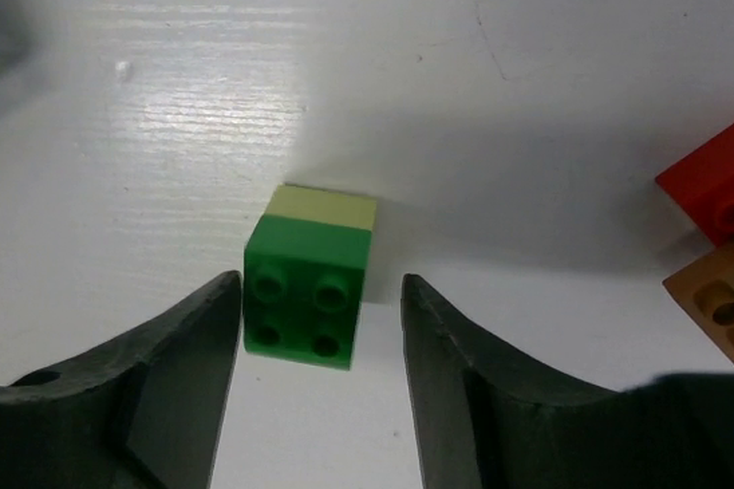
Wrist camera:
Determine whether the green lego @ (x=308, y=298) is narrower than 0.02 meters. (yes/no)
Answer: no
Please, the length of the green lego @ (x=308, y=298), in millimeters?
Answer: 52 millimeters
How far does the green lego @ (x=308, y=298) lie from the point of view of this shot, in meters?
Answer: 0.138 meters
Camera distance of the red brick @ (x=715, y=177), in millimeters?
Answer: 133 millimeters
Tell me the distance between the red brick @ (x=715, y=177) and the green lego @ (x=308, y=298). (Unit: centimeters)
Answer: 10.9 centimeters
